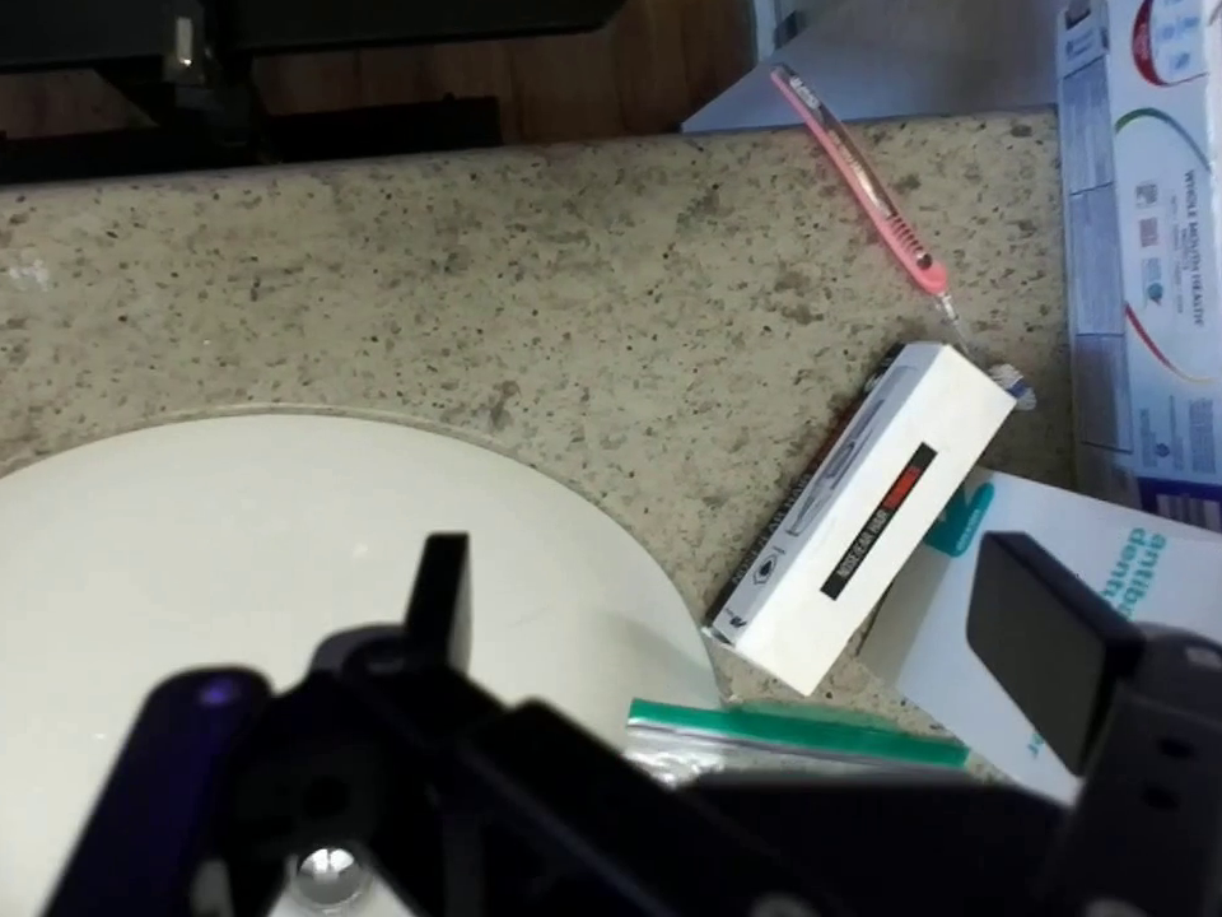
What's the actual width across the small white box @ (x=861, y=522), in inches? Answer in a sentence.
From the image, the width of the small white box @ (x=861, y=522) is estimated at 2.1 inches.
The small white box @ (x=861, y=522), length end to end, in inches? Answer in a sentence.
Measured along its longest side, the small white box @ (x=861, y=522) is about 6.3 inches.
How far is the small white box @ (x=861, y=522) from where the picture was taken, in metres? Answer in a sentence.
From the lens, the small white box @ (x=861, y=522) is about 0.406 metres away.
